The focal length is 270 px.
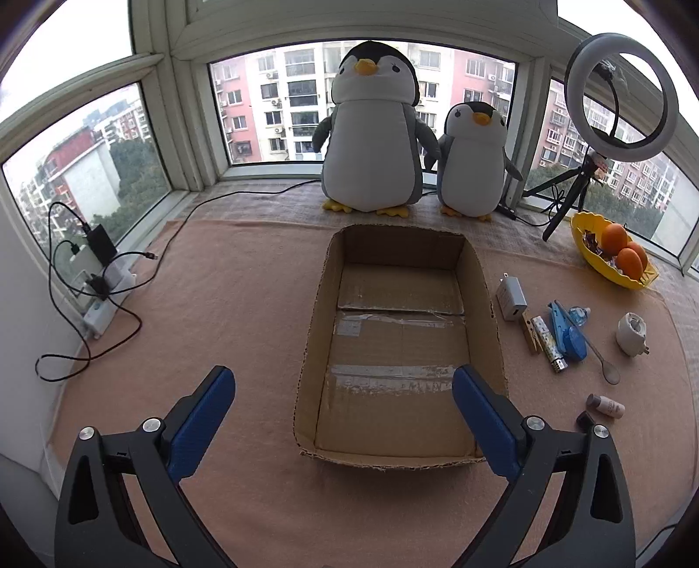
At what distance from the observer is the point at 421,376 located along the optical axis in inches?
10.13

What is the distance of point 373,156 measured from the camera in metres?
0.386

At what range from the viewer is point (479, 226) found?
1.418 ft

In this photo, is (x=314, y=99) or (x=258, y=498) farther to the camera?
(x=314, y=99)

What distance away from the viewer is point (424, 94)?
1.290 ft

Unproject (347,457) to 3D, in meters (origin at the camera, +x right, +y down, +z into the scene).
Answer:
(0.003, 0.148, 0.205)

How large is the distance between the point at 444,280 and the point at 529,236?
0.824 ft

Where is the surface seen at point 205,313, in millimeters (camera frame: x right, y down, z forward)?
(-184, 31, 325)

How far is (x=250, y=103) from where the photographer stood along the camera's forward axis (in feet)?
1.547

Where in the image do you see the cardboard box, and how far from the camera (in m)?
(392, 458), 0.203 m

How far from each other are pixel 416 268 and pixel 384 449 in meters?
0.235

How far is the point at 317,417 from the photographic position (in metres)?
0.233

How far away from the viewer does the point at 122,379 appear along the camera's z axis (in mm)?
254

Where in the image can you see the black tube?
(584, 419)

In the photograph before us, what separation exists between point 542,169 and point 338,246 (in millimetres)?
503

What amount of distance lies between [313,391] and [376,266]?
0.647ft

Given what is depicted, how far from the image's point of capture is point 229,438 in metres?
0.222

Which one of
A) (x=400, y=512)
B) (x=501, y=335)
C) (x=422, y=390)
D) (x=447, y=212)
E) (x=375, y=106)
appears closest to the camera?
(x=400, y=512)
